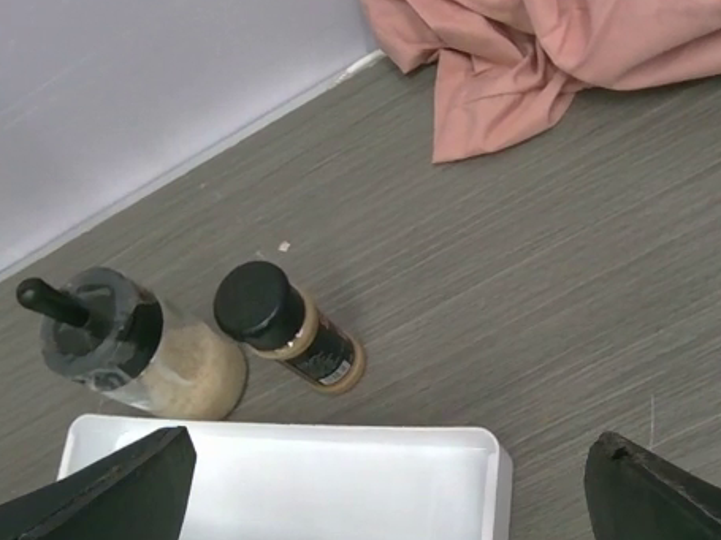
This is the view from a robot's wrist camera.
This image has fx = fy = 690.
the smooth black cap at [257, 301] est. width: 4.4 centimetres.
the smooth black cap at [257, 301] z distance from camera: 32.5 centimetres.
